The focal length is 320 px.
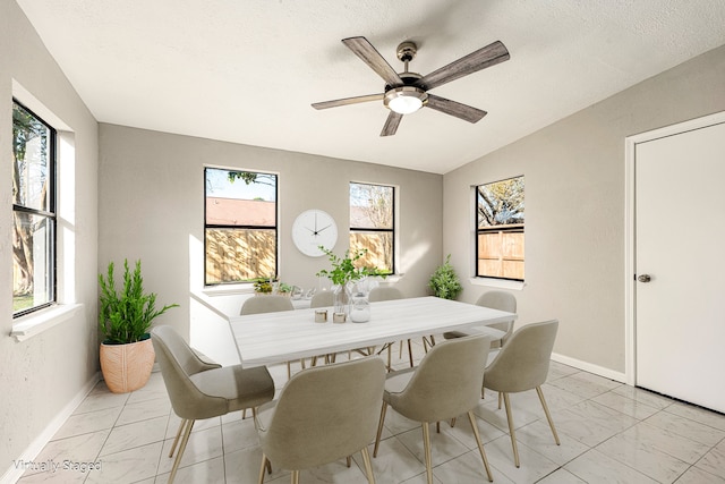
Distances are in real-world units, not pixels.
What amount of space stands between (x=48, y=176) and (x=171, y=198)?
0.99 m

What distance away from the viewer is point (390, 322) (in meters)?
2.15

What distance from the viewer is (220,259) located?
3.58 meters

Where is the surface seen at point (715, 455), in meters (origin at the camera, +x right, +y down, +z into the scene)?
(2.15, 1.30, 1.93)

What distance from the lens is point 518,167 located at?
3945 mm

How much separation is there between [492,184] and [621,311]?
2125mm

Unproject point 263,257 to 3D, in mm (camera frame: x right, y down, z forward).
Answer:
(-1189, 190, 3805)

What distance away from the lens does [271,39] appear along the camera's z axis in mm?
2121

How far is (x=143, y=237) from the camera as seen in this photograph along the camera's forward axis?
3180mm

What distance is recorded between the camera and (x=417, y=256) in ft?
15.7

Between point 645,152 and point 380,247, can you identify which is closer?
point 645,152

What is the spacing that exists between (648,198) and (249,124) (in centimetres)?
380

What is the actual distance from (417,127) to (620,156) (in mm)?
1966

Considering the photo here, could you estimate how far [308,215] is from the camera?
13.0ft

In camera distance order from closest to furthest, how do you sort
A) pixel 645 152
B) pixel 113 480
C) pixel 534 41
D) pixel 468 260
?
1. pixel 113 480
2. pixel 534 41
3. pixel 645 152
4. pixel 468 260

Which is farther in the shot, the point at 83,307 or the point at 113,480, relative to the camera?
the point at 83,307

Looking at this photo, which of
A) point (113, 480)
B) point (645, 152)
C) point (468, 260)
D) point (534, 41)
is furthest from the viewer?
point (468, 260)

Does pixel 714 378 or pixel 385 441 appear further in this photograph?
pixel 714 378

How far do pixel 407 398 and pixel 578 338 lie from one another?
2714mm

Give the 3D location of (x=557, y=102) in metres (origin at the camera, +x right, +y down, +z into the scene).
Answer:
(1.95, -1.39, 3.17)

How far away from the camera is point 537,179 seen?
3729 mm

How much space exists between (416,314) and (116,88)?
2.98 m

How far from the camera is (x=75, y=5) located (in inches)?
70.2
